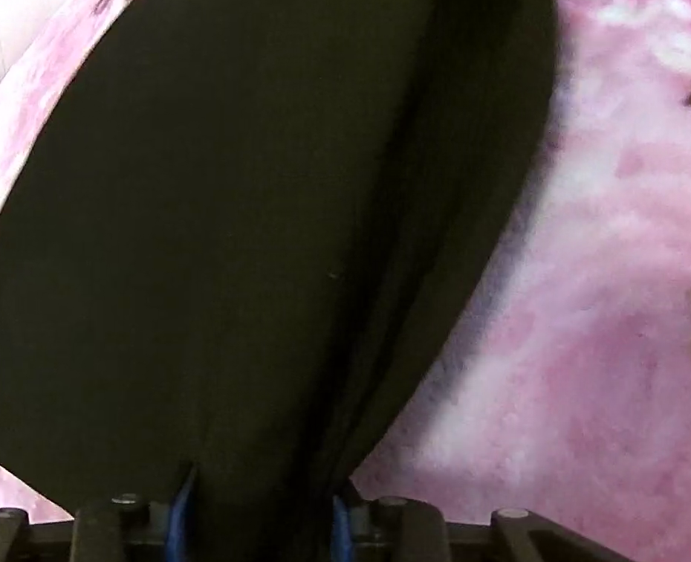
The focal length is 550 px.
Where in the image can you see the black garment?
(273, 204)

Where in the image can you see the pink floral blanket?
[645,315]

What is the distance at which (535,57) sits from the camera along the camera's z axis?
192 mm

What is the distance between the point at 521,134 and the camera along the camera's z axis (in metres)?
0.184

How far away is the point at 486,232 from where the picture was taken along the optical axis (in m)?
0.175

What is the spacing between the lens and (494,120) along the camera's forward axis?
0.599 ft

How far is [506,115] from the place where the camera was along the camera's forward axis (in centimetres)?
18.4

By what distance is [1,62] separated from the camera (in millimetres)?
623

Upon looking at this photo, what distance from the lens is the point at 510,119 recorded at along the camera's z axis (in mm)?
184
